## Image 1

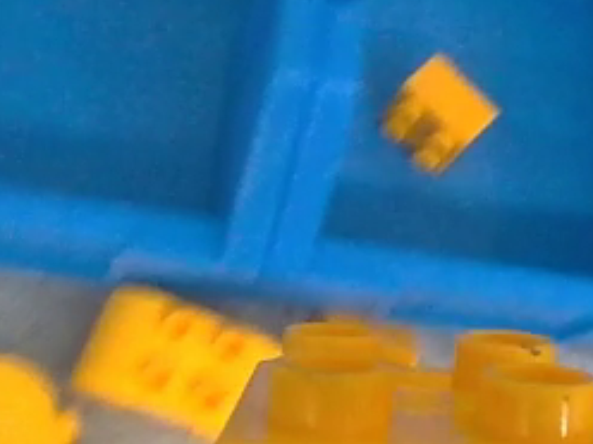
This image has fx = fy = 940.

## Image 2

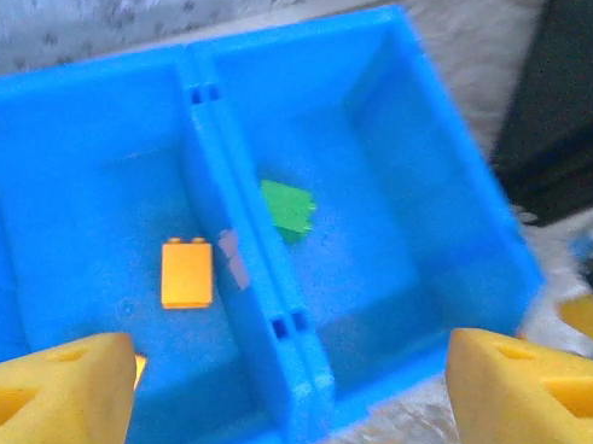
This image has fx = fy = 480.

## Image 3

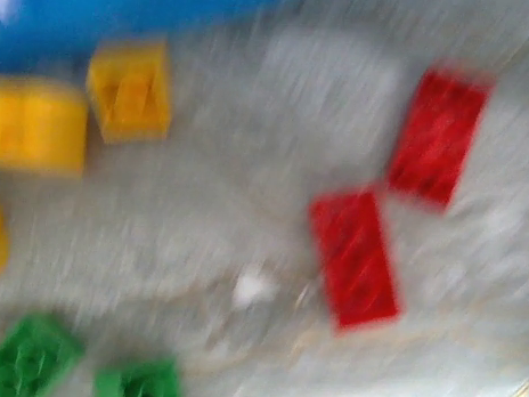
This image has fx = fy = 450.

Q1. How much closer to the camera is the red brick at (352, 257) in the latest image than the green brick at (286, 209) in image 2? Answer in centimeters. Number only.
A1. 12.9

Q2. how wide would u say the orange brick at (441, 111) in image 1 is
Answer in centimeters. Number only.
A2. 3.5

